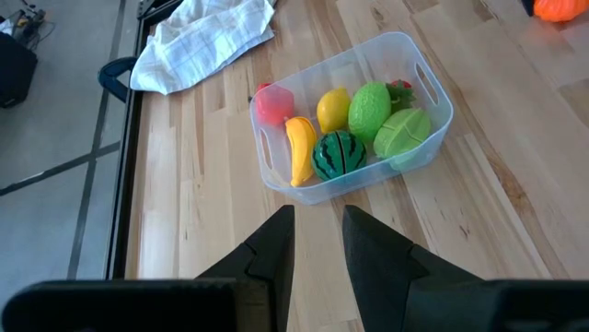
Question: Please state where the striped watermelon is relative to the camera as three numbers (x, y, z) in cm, using axes x right, y down, z forward.
Answer: (4.6, -1.5, 32.6)

Question: Give three numbers, x, y, z, in cm: the position of the banana relative to the camera, with axes x right, y down, z forward.
Answer: (0.3, -2.5, 35.3)

Question: xyz of the lemon relative to the camera, in cm, axes x right, y down, z forward.
Answer: (4.5, -7.1, 35.7)

